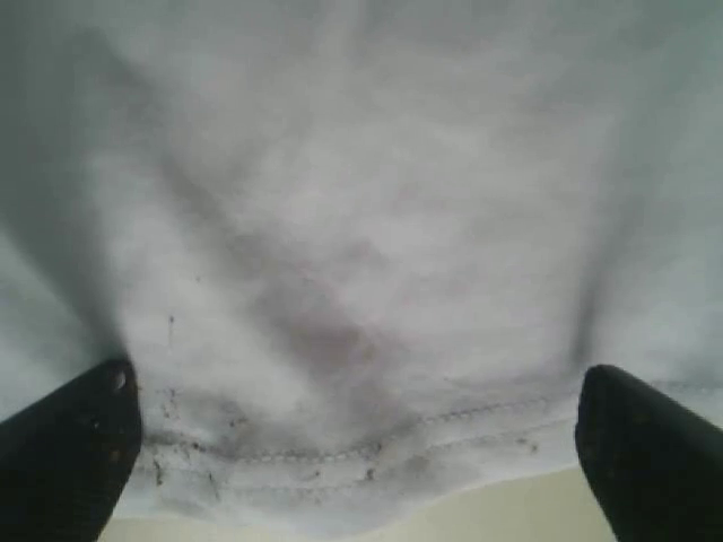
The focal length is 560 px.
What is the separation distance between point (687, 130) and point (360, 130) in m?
0.07

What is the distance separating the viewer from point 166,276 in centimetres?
11.2

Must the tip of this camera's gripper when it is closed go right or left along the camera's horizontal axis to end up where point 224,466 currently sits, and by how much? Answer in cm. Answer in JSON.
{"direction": "left", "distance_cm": 3.0}

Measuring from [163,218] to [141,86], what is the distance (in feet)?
0.08

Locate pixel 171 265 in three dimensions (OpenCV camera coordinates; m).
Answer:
(-0.038, 0.003, 0.111)

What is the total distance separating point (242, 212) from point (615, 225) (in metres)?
0.08

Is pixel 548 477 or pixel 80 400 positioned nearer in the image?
pixel 80 400

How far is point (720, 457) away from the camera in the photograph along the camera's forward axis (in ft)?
0.27

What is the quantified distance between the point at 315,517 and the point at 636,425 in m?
0.07

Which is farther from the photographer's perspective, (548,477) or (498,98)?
(548,477)

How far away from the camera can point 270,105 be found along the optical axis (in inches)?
4.16

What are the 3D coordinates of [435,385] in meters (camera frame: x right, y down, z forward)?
(0.018, 0.032, 0.132)

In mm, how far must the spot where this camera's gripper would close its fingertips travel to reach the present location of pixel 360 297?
21

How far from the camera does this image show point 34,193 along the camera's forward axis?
0.10 metres

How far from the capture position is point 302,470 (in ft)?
0.41

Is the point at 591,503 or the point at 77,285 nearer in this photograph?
the point at 77,285

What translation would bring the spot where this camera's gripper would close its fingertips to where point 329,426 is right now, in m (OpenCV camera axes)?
(-0.007, 0.009, 0.009)

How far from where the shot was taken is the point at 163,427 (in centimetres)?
12.2

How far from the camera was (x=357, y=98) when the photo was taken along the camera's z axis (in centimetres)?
10.8

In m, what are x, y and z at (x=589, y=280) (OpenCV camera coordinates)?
(0.051, 0.007, 0.125)

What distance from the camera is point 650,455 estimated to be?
0.10 m

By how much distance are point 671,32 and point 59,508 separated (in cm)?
13.8

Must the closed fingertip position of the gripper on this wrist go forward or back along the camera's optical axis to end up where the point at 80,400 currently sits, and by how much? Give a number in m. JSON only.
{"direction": "back", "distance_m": 0.023}

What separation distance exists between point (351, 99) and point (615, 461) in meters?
0.09

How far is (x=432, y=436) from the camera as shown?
13.3 cm
